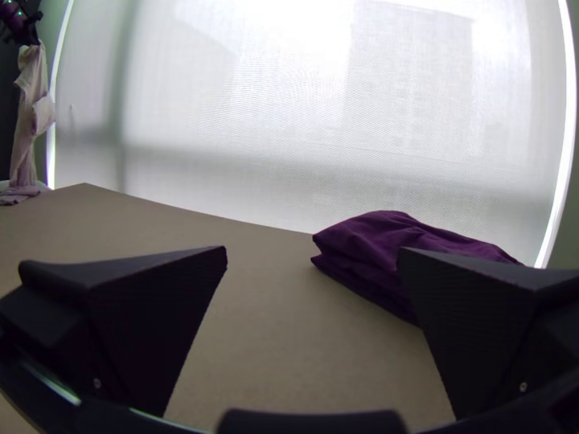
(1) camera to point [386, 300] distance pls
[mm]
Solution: 331
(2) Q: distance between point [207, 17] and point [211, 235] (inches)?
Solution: 22.7
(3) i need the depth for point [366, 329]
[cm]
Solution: 29.8
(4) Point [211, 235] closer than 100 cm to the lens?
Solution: Yes.
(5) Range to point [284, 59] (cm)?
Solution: 57.0
